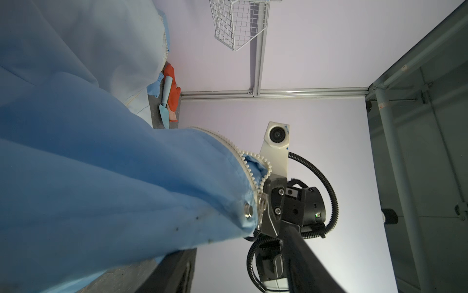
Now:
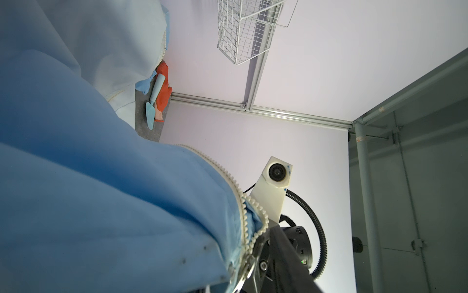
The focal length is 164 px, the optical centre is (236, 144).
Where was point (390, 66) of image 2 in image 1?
[403, 17]
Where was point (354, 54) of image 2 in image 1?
[360, 13]
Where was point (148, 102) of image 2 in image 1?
[161, 104]
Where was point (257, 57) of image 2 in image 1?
[255, 39]
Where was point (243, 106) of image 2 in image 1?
[251, 92]
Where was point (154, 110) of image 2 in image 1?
[168, 111]
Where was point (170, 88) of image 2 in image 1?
[178, 88]
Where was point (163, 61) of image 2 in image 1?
[168, 63]
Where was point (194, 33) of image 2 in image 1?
[191, 29]
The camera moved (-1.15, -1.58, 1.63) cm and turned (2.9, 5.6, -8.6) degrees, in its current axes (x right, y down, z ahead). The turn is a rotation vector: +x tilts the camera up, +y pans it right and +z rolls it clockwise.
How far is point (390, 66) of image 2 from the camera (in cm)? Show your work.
In image 1: (403, 17)
Lens distortion: small, but non-square pixels can throw off triangulation
Depth by eye ≈ 53.6 cm
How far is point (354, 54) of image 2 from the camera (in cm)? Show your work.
In image 1: (360, 13)
Lens distortion: small, but non-square pixels can throw off triangulation
Depth by eye ≈ 51.7 cm
